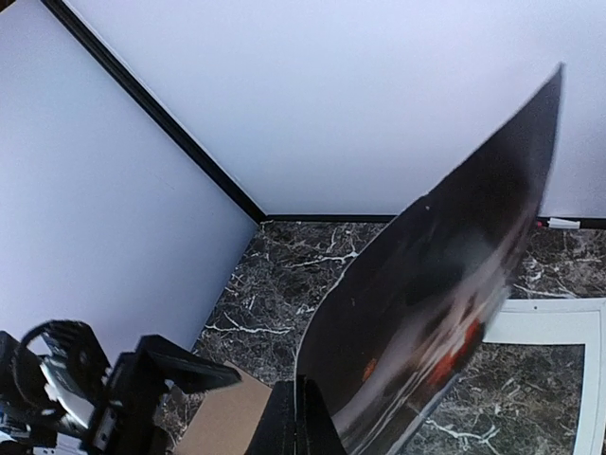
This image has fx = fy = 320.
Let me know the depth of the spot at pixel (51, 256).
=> The camera sees the spot at pixel (51, 256) at a depth of 57.9 cm.
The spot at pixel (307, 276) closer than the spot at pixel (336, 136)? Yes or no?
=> No
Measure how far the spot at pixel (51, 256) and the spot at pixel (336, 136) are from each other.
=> The distance from the spot at pixel (51, 256) to the spot at pixel (336, 136) is 66.2 cm.
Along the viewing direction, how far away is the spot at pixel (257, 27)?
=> The spot at pixel (257, 27) appears at a camera distance of 45.1 cm.
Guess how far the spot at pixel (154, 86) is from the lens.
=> The spot at pixel (154, 86) sits 68.7 cm from the camera.
